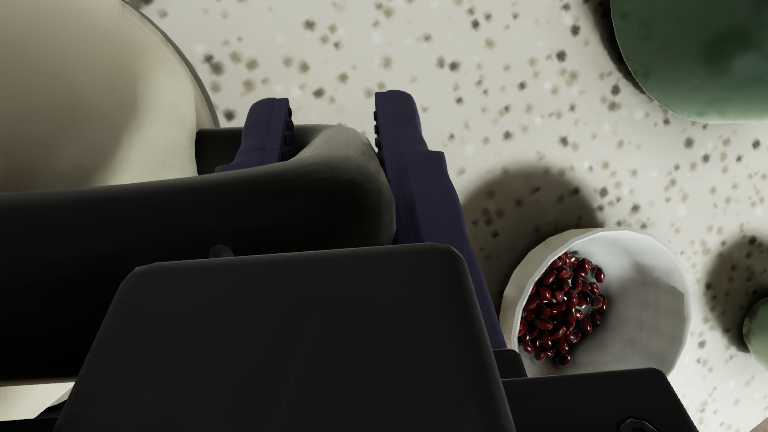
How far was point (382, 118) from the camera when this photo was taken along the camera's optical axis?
0.480 ft

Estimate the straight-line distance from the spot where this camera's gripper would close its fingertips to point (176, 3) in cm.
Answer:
17.2

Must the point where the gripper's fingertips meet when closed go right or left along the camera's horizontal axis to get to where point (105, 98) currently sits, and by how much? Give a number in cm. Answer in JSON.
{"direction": "left", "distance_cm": 5.7}

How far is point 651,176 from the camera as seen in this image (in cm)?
37.5

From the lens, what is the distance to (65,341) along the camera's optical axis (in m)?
0.06

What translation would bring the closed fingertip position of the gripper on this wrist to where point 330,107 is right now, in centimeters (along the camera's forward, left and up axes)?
(15.0, 1.5, 3.3)

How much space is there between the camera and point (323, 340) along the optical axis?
42mm

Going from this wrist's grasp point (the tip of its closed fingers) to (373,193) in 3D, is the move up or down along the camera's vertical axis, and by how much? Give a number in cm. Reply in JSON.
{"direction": "down", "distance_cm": 2.5}

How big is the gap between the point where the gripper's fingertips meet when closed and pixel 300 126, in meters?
0.03

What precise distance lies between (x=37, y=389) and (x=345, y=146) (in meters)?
0.09

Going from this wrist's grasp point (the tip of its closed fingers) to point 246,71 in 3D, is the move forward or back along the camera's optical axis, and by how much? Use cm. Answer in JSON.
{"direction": "forward", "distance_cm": 13.5}

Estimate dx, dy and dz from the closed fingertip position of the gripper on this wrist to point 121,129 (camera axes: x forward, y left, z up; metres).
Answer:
(-0.017, 0.055, -0.005)

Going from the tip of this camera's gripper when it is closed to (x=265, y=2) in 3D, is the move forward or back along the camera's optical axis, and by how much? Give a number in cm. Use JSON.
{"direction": "forward", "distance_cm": 13.1}

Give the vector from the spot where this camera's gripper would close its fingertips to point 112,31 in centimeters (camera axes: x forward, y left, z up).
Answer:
(0.8, 6.9, 2.9)

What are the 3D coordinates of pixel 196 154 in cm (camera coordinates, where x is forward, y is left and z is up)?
(19.7, 6.6, 2.2)

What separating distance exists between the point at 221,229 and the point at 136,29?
0.16m

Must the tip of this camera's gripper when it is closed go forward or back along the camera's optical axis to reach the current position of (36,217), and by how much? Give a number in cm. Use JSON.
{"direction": "back", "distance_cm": 10.3}

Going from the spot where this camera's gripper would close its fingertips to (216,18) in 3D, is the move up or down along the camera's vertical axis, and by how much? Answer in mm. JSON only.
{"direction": "up", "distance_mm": 75}

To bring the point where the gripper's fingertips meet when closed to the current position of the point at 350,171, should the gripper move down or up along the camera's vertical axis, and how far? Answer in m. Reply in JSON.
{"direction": "down", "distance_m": 0.021}

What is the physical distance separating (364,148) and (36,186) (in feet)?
0.22
